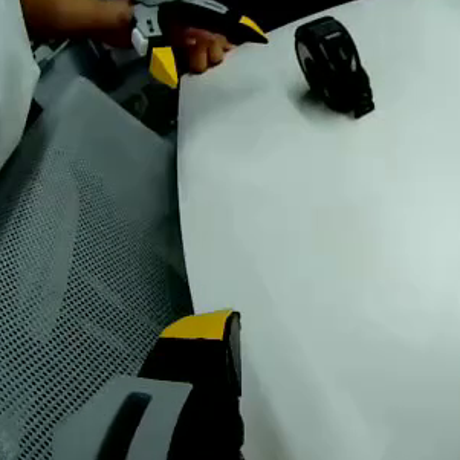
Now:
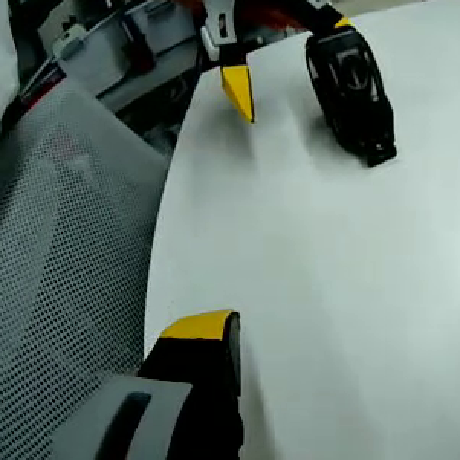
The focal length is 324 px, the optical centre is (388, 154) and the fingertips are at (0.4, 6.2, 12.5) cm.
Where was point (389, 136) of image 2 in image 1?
[368, 95]
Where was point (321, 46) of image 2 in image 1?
[313, 31]
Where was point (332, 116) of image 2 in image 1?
[322, 86]
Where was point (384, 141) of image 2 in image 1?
[365, 98]
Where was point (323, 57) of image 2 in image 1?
[315, 40]
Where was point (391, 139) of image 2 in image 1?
[370, 97]
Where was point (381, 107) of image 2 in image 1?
[359, 75]
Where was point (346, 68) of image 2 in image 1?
[333, 46]
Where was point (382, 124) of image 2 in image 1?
[361, 87]
